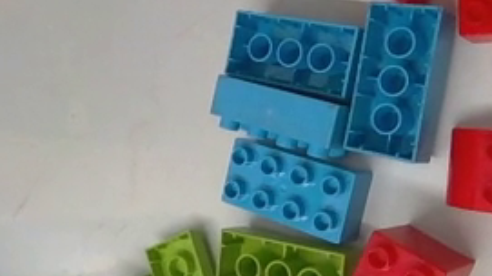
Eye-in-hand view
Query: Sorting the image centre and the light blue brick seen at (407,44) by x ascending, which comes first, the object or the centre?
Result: the centre
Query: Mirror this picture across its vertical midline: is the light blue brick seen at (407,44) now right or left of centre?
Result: left
